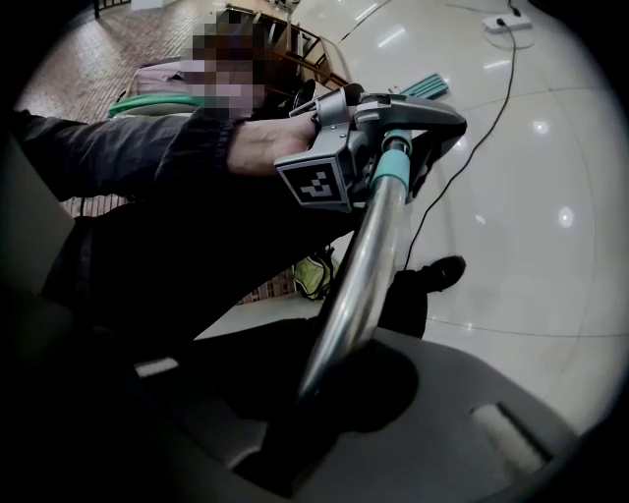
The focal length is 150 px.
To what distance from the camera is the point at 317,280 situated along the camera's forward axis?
86.0cm

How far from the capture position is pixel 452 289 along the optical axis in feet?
1.369

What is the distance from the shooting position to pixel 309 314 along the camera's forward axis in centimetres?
75.3

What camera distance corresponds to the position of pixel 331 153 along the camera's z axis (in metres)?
0.094

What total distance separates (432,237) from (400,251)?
0.461 feet

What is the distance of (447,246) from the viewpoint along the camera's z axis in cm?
42.4

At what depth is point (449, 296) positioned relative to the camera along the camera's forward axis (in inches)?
16.67

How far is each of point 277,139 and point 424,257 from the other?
1.959 ft

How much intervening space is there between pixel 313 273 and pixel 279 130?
81.6 cm

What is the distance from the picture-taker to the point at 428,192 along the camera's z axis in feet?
1.521

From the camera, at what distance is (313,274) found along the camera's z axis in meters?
0.892

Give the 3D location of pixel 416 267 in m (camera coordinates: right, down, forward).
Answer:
(0.393, 0.067, 0.515)

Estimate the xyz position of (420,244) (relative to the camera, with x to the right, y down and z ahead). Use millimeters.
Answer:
(401, -25, 503)

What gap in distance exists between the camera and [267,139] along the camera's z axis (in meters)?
0.123

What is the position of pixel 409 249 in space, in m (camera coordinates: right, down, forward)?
(0.373, -0.007, 0.537)
